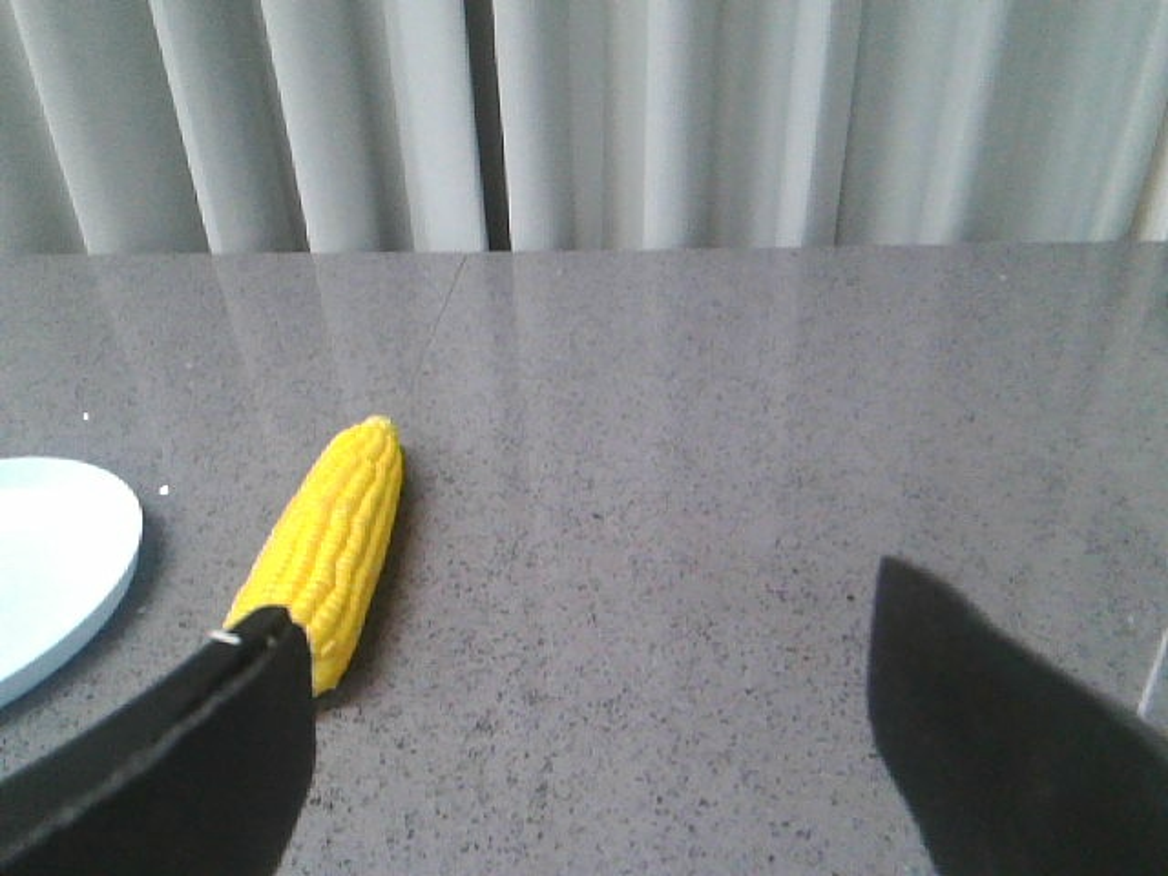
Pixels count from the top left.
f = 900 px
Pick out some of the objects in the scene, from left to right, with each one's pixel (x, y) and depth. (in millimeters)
1. white plate: [72, 531], 441 mm
2. yellow corn cob: [323, 557], 359 mm

